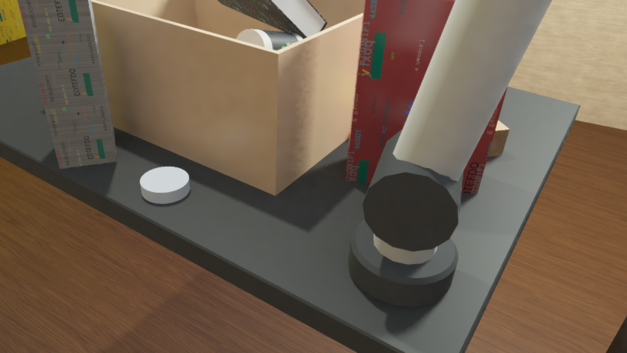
Range to the cap located at (164, 185)?
(A) 57 cm
(B) 26 cm
(C) 12 cm
Answer: (A) 57 cm
Range to the surface at (455, 20)?
(A) 59 cm
(B) 35 cm
Answer: (B) 35 cm
Range to the surface at (420, 73)?
(A) 36 cm
(B) 81 cm
(C) 25 cm
(D) 54 cm
Answer: (D) 54 cm
Range to the surface at (238, 37)?
(A) 130 cm
(B) 62 cm
Answer: (B) 62 cm
Range to the surface at (217, 204)?
(A) 166 cm
(B) 97 cm
(C) 57 cm
(D) 284 cm
Answer: (C) 57 cm
Range to the surface at (125, 204)?
(A) 38 cm
(B) 25 cm
(C) 83 cm
(D) 56 cm
Answer: (D) 56 cm
Tell me the distance from the viewpoint to the surface at (115, 88).
(A) 67 cm
(B) 39 cm
(C) 22 cm
Answer: (A) 67 cm
the depth at the surface at (127, 86)?
(A) 15 cm
(B) 40 cm
(C) 25 cm
(D) 65 cm
Answer: (D) 65 cm
